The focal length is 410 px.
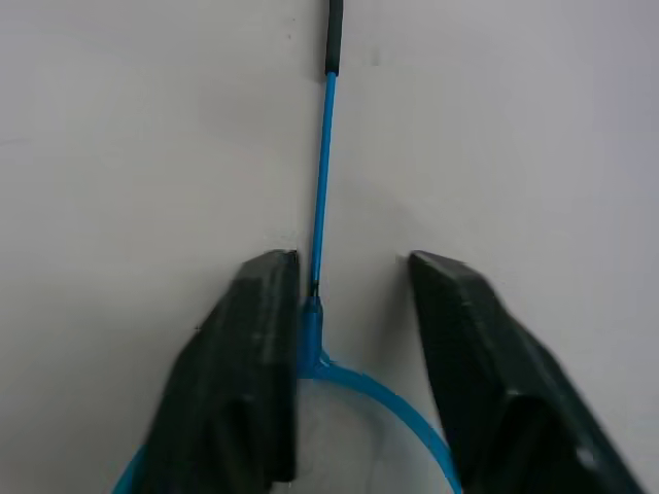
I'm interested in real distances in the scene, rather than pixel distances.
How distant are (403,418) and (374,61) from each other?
0.303 feet

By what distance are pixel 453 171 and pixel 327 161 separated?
1.32 inches

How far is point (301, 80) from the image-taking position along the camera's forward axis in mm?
106

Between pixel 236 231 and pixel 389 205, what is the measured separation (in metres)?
0.040

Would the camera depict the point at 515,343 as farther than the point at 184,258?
No

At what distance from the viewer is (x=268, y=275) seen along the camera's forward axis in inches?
2.96

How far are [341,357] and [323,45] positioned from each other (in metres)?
0.081

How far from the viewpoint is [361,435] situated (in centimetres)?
9.5

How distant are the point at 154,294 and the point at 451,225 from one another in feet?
0.249

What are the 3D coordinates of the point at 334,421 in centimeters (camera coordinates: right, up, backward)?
(0.2, -4.2, -9.7)

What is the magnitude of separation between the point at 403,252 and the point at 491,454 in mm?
51

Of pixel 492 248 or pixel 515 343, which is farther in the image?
pixel 492 248

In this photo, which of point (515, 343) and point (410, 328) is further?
point (410, 328)

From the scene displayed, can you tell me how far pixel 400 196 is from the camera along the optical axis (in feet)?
0.344

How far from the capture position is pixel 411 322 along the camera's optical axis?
3.91 inches

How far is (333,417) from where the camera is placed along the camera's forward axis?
0.097 m

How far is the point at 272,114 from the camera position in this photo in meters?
0.105

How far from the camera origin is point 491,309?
0.223 ft

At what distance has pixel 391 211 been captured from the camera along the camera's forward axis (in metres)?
0.104

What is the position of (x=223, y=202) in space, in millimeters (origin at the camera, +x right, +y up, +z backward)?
(-26, 11, -101)

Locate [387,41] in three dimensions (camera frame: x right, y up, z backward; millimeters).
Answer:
(17, 56, -110)
